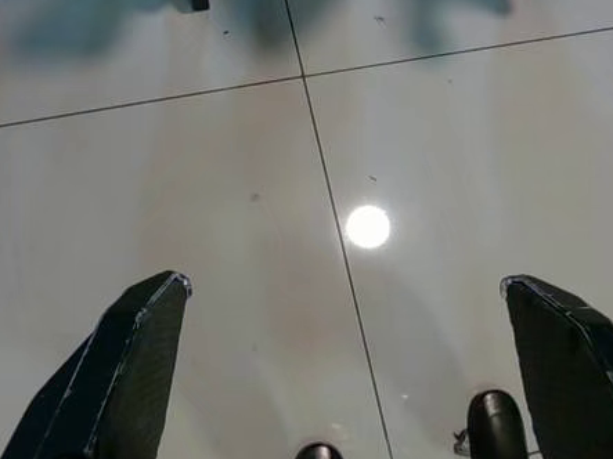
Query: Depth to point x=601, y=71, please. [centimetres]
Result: 86.8 cm.
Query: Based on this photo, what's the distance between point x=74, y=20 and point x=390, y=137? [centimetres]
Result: 50.7 cm.
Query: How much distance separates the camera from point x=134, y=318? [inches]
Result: 3.4 in.
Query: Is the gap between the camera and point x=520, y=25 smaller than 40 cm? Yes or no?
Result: No.
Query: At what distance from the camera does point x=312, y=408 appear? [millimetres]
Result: 706 mm.
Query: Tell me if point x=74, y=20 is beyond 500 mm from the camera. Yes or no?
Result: Yes.
